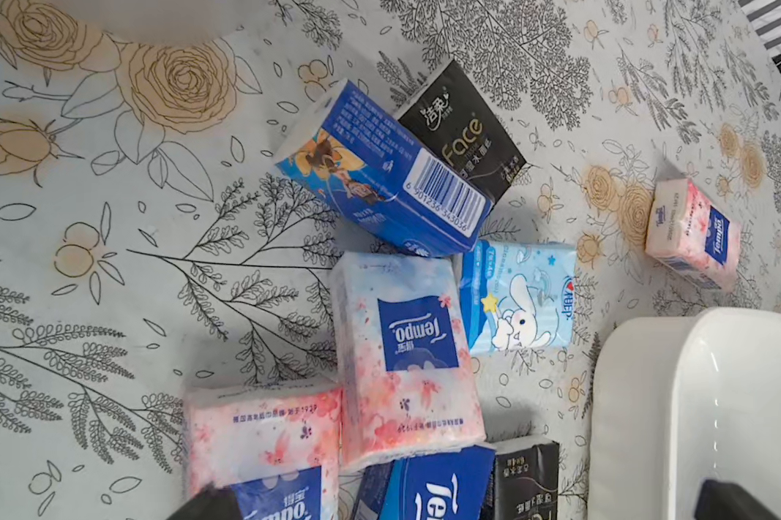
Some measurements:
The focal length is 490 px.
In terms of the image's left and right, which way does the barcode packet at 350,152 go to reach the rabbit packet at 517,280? right
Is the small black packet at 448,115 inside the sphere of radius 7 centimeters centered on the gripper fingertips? No
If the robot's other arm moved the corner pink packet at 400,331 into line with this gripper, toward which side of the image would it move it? right
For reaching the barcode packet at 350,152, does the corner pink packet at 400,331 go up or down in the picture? up
